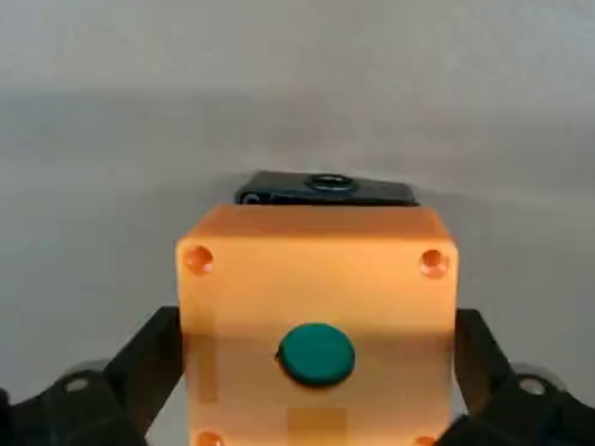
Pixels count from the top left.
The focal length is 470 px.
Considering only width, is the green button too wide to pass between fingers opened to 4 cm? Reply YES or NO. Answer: NO.
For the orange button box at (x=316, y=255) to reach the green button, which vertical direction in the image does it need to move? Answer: Down.
